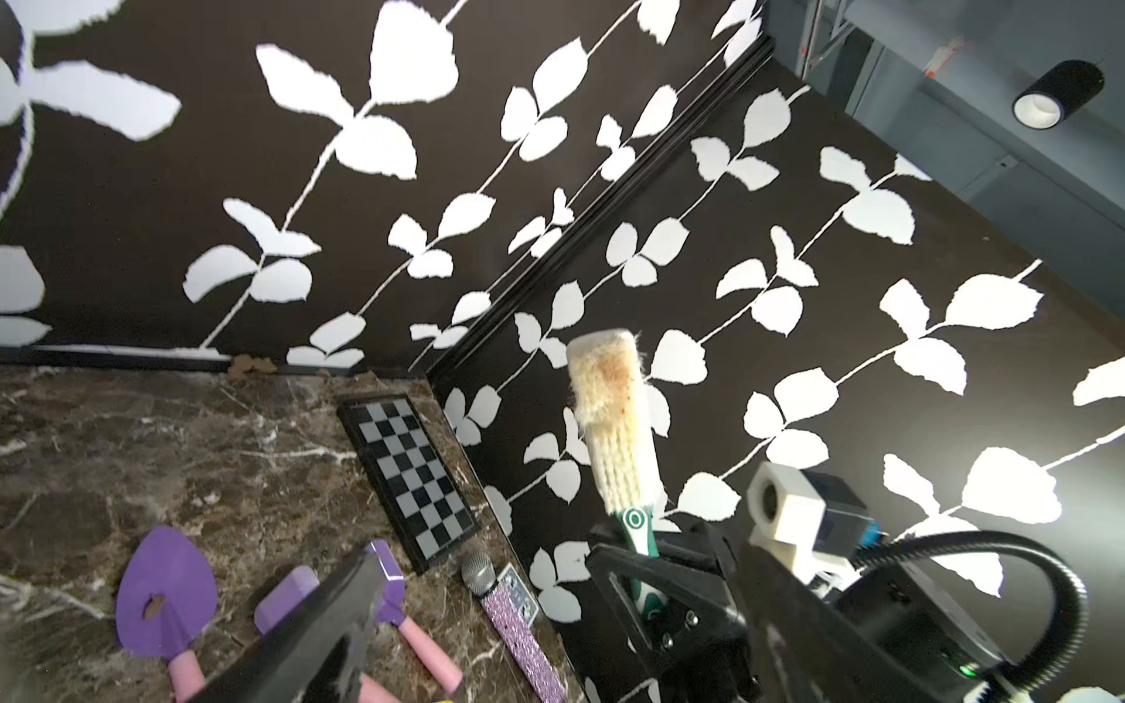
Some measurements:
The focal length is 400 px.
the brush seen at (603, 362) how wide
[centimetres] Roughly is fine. About 3 cm
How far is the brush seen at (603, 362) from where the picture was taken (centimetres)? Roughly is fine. About 18 cm
